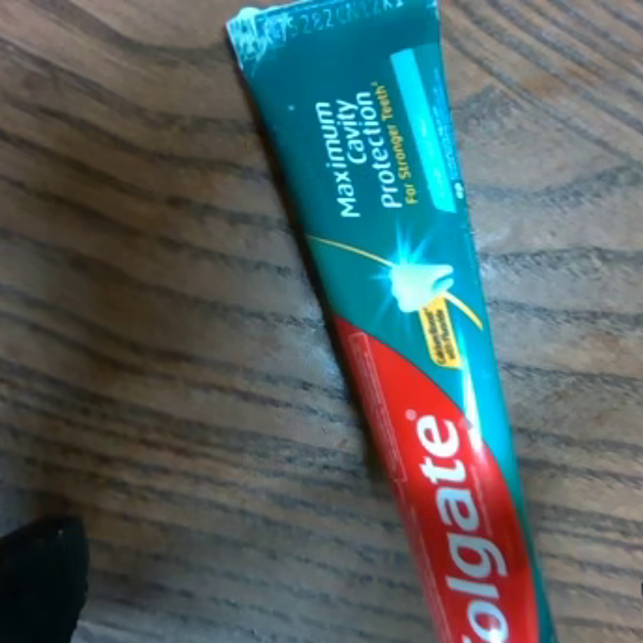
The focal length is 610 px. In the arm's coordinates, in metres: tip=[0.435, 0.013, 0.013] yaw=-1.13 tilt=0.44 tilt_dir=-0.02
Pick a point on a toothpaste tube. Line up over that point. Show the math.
Toothpaste tube: at (339, 57)
Going straight down, the gripper lands at: (337, 509)
Offset right in the picture ≈ -0.003 m
Offset up in the picture ≈ 0.079 m
Picture right, in the arm's axes = (cos(yaw), sin(yaw)) = (cos(-1.13), sin(-1.13)) = (0.427, -0.904)
Picture up, in the arm's axes = (-sin(yaw), cos(yaw)) = (0.904, 0.427)
Move = offset right · picture right + offset up · picture up = -0.003 · (0.427, -0.904) + 0.079 · (0.904, 0.427) = (0.070, 0.036) m
Goal = tip + move = (0.435, 0.013) + (0.070, 0.036) = (0.505, 0.049) m
Length of the move = √(0.070² + 0.036²) = 0.079 m
Lined up before the move (within 0.02 m)? 0.079 ≥ 0.02, so no
